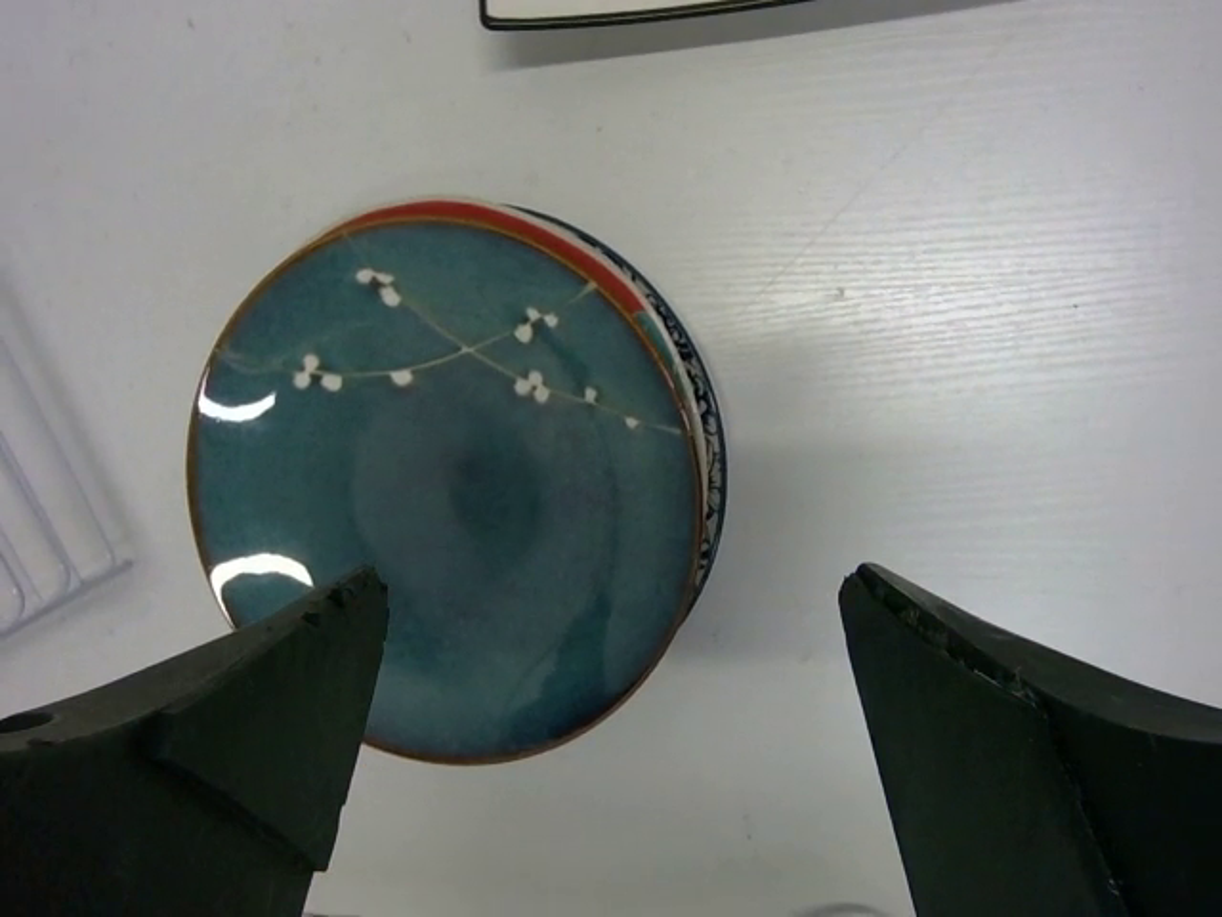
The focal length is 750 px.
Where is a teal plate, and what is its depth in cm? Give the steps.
Location: (440, 402)
Edge pixels: (249, 296), (663, 652)
Size in the image = sqrt((663 - 249)^2 + (652 - 296)^2) = 546 px
Real size: about 20.8 cm
Distance from the camera = focal length * real size / size in the image = 750 * 20.8 / 546 = 28.6 cm
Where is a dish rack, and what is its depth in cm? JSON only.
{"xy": [62, 533], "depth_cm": 38.5}
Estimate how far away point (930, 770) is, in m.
0.11
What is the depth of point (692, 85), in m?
0.29
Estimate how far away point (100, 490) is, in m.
0.38
